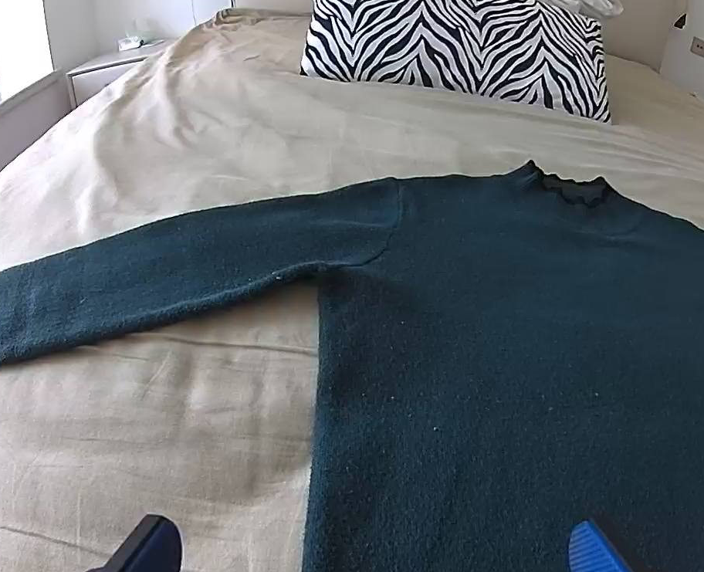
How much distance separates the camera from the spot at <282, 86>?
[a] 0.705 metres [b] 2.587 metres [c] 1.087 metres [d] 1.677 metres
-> [a]
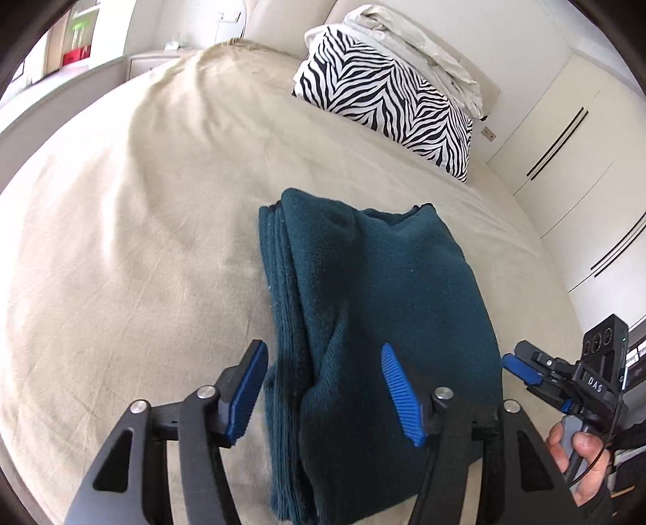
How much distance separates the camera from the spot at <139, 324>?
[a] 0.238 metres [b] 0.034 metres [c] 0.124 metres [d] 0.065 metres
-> [c]
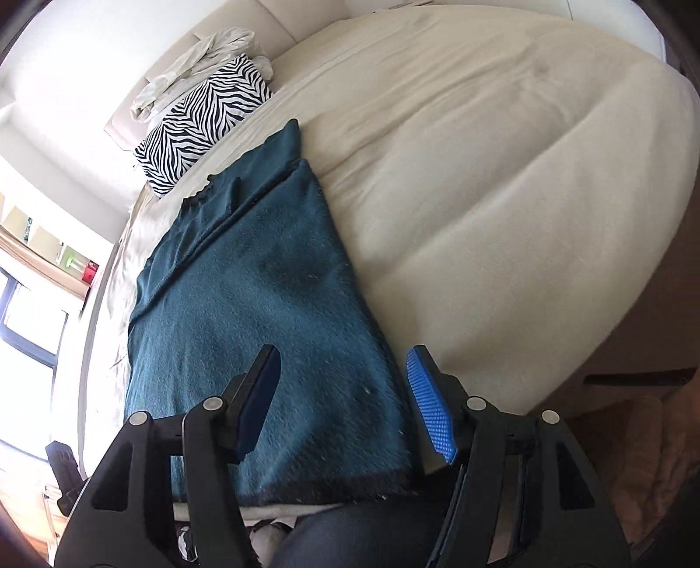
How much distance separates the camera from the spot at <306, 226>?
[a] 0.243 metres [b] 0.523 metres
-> [a]
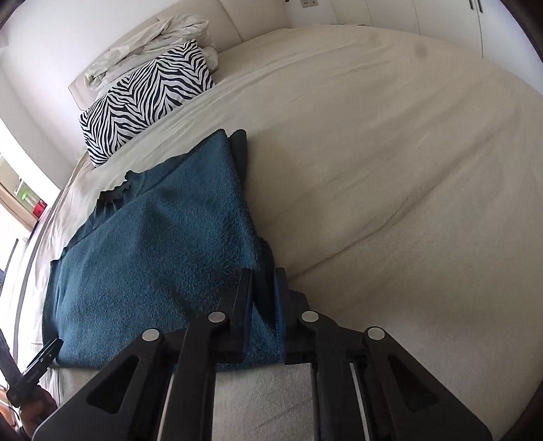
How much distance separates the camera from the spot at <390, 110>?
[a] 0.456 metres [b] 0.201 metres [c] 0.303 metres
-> [b]
